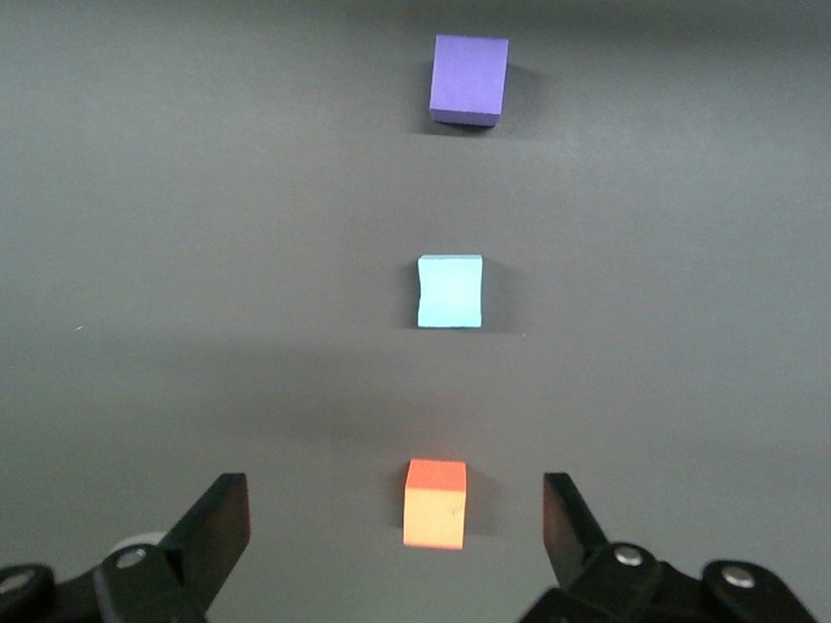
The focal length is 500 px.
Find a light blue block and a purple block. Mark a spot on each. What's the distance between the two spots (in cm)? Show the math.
Light blue block: pixel (451, 278), depth ≈ 49.2 cm
Purple block: pixel (469, 64), depth ≈ 42.2 cm
Offset in the image plane ≈ 17.7 cm
Depth offset = 49.2 − 42.2 = 7.0 cm
Total distance = √(offset in the image plane² + depth offset²) = √(17.7² + 7.0²) = 19.0 cm
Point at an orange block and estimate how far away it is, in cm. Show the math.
Location: (436, 483)
Edge pixels: (432, 546), (437, 461)
Apparent span = √((437 − 432)² + (546 − 461)²) = 85 px
Physical span ≈ 8.4 cm
Depth = focal length × physical span ÷ apparent span = 500 × 8.4 ÷ 85 = 49.4 cm
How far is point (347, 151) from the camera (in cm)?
49.6
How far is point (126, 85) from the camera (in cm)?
50.0
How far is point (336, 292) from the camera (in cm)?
52.3
